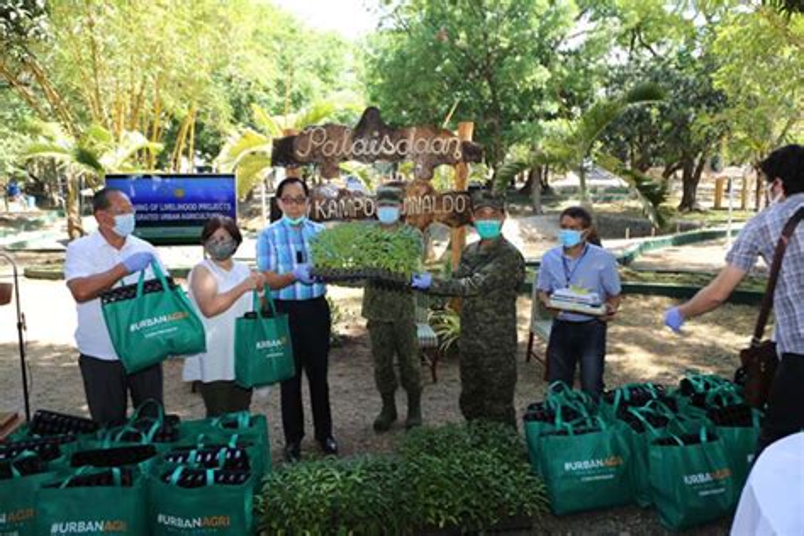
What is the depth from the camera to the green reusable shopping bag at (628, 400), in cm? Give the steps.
Opposite edges: (601, 410), (664, 388)
Physical span across the view: about 41.4 cm
Span in the image = sqrt((664 - 601)^2 + (410 - 388)^2) = 67 px
Focal length: about 680 px
Depth = focal length * physical span / span in the image = 680 * 41.4 / 67 = 420.2 cm
